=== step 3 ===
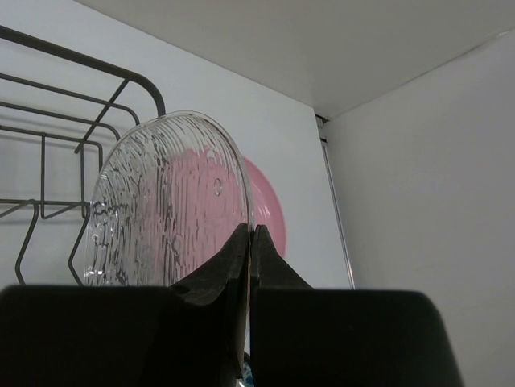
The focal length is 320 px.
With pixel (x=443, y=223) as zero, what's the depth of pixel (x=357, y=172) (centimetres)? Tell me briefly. 12.7 centimetres behind.
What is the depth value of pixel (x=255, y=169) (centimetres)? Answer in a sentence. The camera is 45.5 centimetres from pixel (x=255, y=169).
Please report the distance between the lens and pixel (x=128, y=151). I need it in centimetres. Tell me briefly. Roughly 20.8 centimetres.
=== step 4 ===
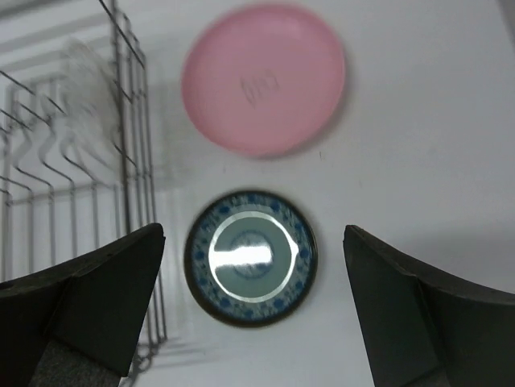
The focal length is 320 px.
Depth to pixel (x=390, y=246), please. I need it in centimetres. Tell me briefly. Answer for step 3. Close to 61.1 centimetres.
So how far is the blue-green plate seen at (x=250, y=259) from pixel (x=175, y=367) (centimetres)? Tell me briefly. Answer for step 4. About 14.7 centimetres, straight-line.
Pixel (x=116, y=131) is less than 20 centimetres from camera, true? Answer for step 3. nope
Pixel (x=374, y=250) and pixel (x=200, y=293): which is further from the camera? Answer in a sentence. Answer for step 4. Pixel (x=200, y=293) is the farther one.
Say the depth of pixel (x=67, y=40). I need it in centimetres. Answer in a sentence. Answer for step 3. That's 33.0 centimetres.
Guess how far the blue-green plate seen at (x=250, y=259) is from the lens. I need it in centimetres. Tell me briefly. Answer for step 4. About 35.7 centimetres.
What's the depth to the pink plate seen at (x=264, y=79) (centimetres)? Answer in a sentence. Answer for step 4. The depth is 39.5 centimetres.
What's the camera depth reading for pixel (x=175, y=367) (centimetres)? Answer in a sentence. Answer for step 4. Its depth is about 35.1 centimetres.
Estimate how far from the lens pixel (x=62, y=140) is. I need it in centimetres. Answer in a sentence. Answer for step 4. Pixel (x=62, y=140) sits about 43.5 centimetres away.
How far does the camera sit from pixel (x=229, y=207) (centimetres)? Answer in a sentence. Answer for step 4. Its depth is about 36.8 centimetres.
